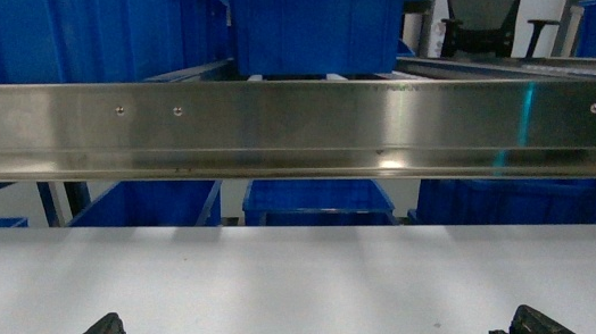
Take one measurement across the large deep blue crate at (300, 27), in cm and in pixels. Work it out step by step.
Real size ≈ 33.2 cm
Edge pixels: (233, 27), (399, 27)
Size in pixels = 399 − 233 = 166 px
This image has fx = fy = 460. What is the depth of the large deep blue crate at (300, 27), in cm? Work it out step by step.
Depth = focal length × real size ÷ size in pixels = 460 × 33.2 ÷ 166 = 92.0 cm
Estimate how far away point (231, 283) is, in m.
0.471
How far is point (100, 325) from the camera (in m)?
0.091
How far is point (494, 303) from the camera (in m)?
0.439
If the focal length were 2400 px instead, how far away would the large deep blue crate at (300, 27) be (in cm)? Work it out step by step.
Depth = focal length × real size ÷ size in pixels = 2400 × 33.2 ÷ 166 = 480.0 cm
